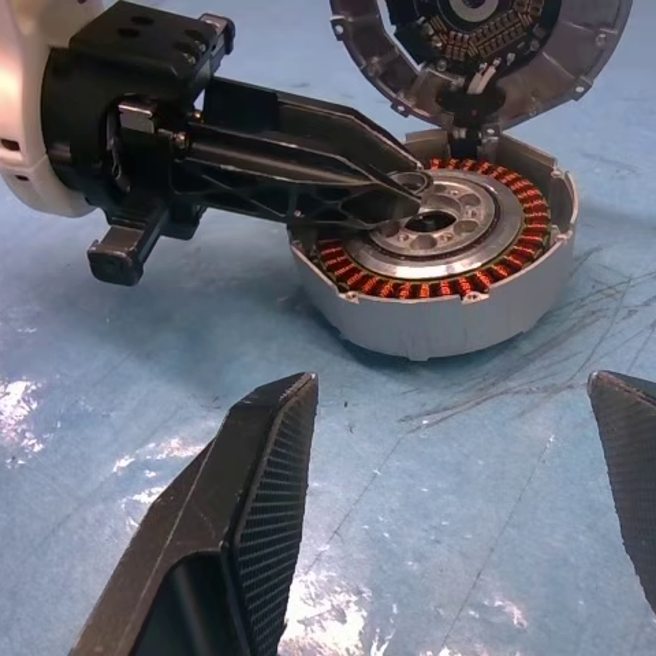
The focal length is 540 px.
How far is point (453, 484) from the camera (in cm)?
15.1
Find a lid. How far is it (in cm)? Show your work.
Pixel: (466, 62)
Opposite edges: (357, 64), (603, 64)
Size in the image = 603 − 357 = 246 px
True size ≈ 8.3 cm
Depth = focal length × true size ÷ size in the image = 540 × 8.3 ÷ 246 = 18.2 cm
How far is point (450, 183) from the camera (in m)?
0.20
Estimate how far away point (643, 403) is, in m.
0.09
